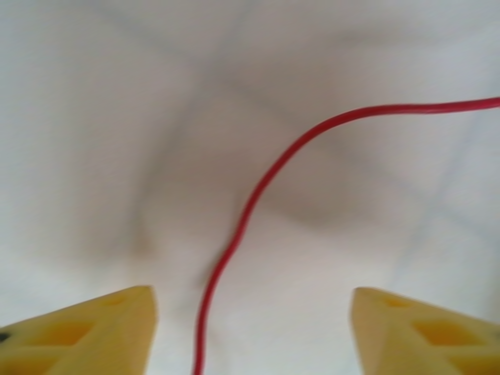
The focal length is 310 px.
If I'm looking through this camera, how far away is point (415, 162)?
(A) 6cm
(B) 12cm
(B)
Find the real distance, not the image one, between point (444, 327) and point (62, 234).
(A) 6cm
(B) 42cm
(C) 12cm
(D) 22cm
(C)
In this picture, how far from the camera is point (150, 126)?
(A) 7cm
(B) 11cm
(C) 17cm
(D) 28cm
(B)
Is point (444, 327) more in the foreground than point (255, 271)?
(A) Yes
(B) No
(A)
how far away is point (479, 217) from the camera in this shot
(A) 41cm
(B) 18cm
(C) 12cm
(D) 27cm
(C)
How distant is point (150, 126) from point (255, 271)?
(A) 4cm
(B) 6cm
(B)
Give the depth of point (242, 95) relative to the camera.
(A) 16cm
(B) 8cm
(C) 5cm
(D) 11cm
(D)
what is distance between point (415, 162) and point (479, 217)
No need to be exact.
4cm
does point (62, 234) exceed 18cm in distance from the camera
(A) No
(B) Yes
(A)
